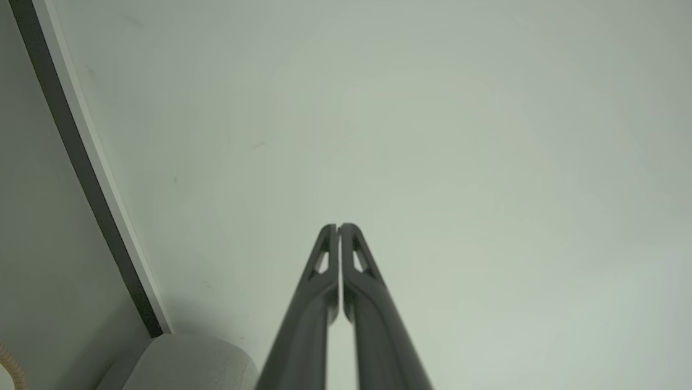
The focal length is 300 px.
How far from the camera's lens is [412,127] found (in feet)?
1.796

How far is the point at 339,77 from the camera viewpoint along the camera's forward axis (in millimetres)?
504

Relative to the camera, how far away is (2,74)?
415 mm

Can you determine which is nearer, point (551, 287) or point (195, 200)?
point (195, 200)

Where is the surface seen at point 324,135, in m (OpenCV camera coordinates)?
(-0.040, -0.106, 0.549)

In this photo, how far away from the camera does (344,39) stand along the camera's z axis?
1.569 ft

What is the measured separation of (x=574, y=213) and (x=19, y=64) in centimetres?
105.2

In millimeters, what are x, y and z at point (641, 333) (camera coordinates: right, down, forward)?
(808, 376, 794)

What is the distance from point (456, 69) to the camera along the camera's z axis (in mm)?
506

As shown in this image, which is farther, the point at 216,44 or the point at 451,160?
the point at 451,160

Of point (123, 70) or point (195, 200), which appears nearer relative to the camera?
point (123, 70)

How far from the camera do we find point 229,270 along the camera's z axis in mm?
690

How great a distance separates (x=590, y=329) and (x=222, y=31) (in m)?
1.089

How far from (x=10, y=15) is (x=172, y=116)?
11.02 inches

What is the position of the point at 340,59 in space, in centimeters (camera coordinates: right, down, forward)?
(-0.9, -21.8, 49.1)

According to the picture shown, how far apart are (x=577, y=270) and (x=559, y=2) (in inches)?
22.24

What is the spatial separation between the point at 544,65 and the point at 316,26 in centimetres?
37.3

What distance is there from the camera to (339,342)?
0.766m

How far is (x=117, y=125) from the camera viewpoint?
0.526 metres

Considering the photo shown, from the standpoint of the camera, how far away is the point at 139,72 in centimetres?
48.6

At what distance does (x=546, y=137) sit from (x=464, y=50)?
224mm
